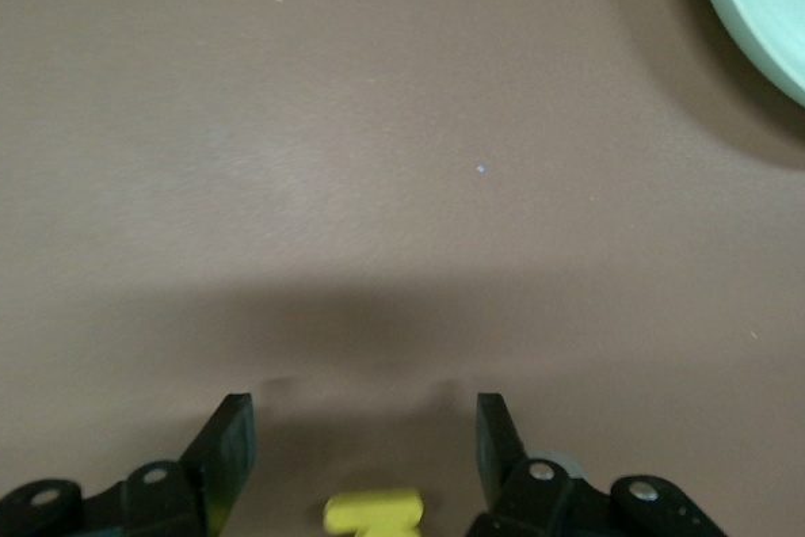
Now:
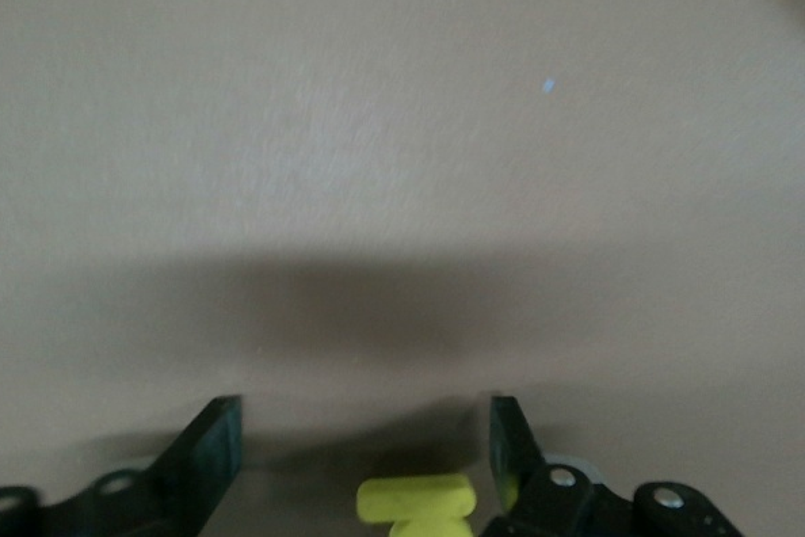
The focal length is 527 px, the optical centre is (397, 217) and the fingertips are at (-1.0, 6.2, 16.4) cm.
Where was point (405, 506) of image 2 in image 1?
[365, 518]
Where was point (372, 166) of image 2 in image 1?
[343, 219]
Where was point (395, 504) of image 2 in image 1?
[357, 516]
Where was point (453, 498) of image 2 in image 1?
[404, 510]
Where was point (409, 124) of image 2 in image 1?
[371, 190]
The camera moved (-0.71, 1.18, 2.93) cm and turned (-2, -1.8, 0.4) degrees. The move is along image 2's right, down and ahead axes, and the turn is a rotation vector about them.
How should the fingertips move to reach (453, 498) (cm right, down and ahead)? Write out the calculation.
Match in image 1: (404, 510)
Lens distortion: small
Without the rotation = (404, 510) rotated by (2, 1.8, -0.4) degrees = (422, 487)
Parallax in x = 422 - 453 = -31 px
Pixels from centre = 422 - 397 = 25 px
Depth = (focal length * move right - pixels from centre * move ahead) / parallax = (527 * (-0.71) - 25 * 2.93) / (-31) = (-374.17 - 73.25) / (-31) = -447.42 / (-31) = 14.4 cm
Right of the camera = (x - centre x) * depth / focal length = (453 - 397) * 14.4 / 527 = 1.5 cm
Down from the camera = (y - centre y) * depth / focal length = (498 - 217) * 14.4 / 527 = 7.7 cm
From the fingertips = (right, down, depth) - fingertips = (1.5, 7.7, 14.4) - (-1.0, 6.2, 16.4) = (2.5, 1.5, -2.0) cm
Between the fingers? maybe
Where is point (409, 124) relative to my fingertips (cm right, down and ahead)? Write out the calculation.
Match in image 1: (371, 190)
Lens distortion: small
Without the rotation = (371, 190) rotated by (2, 1.8, -0.4) degrees = (387, 172)
Parallax in y = 172 - 124 = 48 px
Pixels from centre = 172 - 217 = -45 px
Depth = (focal length * move down - pixels from centre * move ahead) / parallax = (527 * 1.18 - (-45) * 2.93) / 48 = (621.86 - (-131.85)) / 48 = 753.71 / 48 = 15.7 cm
Right of the camera = (x - centre x) * depth / focal length = (409 - 397) * 15.7 / 527 = 0.4 cm
Down from the camera = (y - centre y) * depth / focal length = (124 - 217) * 15.7 / 527 = -2.8 cm
From the fingertips = (right, down, depth) - fingertips = (0.4, -2.8, 15.7) - (-1.0, 6.2, 16.4) = (1.4, -9.0, -0.7) cm
Between the fingers? no
